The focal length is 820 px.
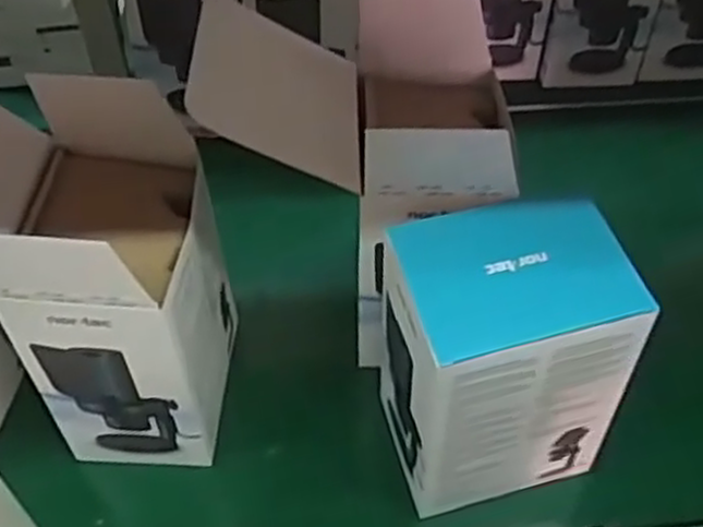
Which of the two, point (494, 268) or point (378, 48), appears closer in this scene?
point (494, 268)

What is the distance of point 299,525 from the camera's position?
80.3 cm

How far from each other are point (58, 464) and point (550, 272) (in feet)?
1.599

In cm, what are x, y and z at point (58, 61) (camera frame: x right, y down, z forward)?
(-34.7, -23.9, 96.3)

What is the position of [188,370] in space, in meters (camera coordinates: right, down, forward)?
(-0.118, 0.077, 0.606)

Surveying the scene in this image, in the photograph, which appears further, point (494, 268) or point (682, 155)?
point (682, 155)

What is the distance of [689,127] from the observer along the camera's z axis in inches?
45.65

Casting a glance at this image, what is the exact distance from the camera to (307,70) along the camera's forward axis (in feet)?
2.084

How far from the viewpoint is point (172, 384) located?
0.606 metres

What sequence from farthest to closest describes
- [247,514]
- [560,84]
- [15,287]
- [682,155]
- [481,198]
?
[682,155] → [560,84] → [247,514] → [481,198] → [15,287]

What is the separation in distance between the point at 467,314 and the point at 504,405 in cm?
8.4

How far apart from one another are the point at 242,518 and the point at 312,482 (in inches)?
3.33

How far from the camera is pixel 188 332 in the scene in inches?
23.36

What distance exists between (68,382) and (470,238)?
30.7 centimetres

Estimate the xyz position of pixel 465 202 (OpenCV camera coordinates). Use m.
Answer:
(0.082, -0.044, 0.582)

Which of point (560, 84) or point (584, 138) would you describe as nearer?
point (560, 84)

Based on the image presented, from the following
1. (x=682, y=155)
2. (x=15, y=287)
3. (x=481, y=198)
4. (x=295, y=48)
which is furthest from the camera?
(x=682, y=155)

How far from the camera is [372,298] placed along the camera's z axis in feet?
2.180

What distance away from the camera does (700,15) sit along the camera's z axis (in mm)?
912

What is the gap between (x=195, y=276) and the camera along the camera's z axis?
1.976 feet

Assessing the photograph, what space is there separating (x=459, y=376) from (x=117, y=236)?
0.856ft

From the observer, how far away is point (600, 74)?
38.00 inches

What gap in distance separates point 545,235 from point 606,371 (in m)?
0.106
